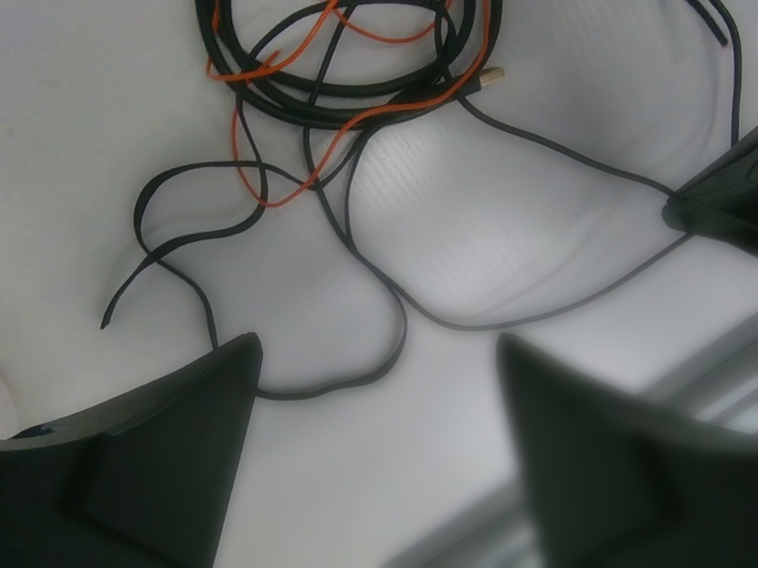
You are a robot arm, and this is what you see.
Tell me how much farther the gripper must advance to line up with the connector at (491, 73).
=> 5.5 in.
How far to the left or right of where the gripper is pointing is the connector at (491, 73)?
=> Right: 2.1 in.
